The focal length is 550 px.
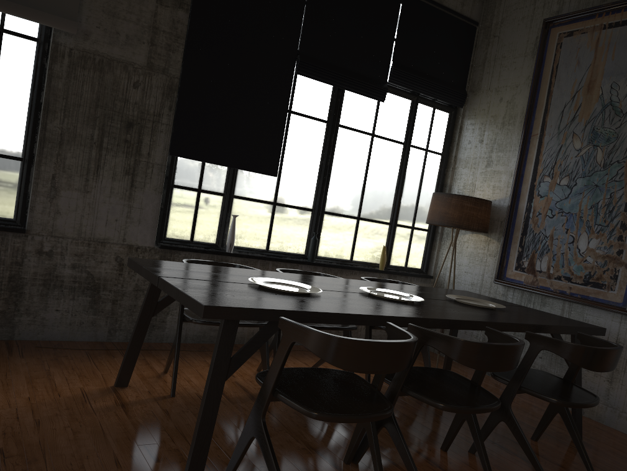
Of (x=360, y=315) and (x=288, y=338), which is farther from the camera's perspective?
(x=360, y=315)

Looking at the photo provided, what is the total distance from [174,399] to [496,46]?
581cm

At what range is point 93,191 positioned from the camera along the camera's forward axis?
510 centimetres

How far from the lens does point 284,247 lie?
6345 mm

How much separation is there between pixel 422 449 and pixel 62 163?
3871 millimetres

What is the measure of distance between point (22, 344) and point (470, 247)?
5141 mm

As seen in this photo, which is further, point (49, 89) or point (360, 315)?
point (49, 89)

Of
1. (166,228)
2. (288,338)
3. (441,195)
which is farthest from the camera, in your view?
(441,195)

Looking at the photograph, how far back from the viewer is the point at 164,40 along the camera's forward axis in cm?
528

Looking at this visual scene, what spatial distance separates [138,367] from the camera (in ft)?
15.5

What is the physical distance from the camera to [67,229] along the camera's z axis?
503cm

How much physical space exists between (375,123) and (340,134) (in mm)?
518

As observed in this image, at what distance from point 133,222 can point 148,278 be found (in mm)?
1845

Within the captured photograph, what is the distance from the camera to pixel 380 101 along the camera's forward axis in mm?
6690

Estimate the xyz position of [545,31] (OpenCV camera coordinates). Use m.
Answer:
(2.66, -2.34, 6.39)

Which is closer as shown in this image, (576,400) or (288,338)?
(288,338)

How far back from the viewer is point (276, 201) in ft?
20.4

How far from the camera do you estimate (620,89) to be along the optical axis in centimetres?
560

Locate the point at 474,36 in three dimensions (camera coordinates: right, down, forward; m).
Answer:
(2.13, -2.64, 7.38)

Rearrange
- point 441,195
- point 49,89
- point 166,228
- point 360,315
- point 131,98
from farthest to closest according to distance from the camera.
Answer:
point 441,195
point 166,228
point 131,98
point 49,89
point 360,315

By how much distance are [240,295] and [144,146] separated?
2.64 m

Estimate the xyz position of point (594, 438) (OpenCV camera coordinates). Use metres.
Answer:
(2.50, 1.81, 4.85)

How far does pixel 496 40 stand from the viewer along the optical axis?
7120mm
